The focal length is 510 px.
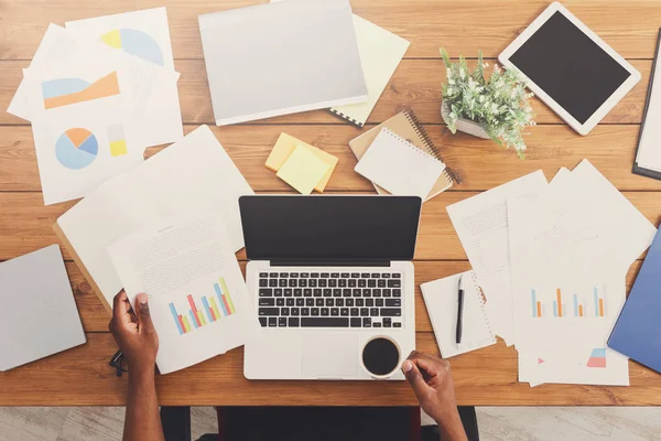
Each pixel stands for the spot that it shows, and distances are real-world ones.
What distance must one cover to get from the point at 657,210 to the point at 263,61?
93 cm

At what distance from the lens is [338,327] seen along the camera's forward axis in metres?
1.07

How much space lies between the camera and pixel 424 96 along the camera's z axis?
118 centimetres

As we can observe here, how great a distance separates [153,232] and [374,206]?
0.46 m

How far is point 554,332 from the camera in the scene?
1.09 metres

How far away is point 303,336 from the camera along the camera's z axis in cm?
107

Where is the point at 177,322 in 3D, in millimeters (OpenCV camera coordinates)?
(-316, 211, 1066)

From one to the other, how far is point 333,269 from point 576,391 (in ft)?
1.85

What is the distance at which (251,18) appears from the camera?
117 centimetres

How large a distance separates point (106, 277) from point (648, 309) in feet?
3.80

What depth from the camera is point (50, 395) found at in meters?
1.07

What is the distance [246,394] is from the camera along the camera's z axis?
1063mm

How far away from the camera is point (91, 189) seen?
1.13 metres

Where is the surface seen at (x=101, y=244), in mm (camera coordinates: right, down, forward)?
(-491, 51, 1105)

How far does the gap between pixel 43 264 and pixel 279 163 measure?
1.81ft

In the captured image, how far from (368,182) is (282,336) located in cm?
38

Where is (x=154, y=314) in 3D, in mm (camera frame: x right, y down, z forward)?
(-364, 195, 1067)

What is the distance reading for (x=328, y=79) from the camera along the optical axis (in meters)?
1.16
